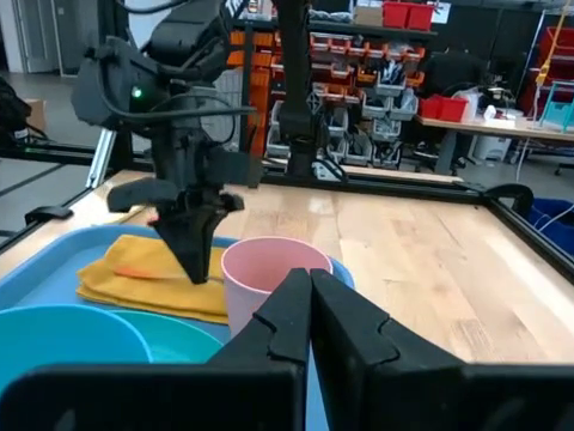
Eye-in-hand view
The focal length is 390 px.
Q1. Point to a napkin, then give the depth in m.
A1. [142, 274], 0.41 m

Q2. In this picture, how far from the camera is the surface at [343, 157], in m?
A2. 2.52 m.

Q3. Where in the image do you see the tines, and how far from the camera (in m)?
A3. I don't see the tines anywhere in the frame.

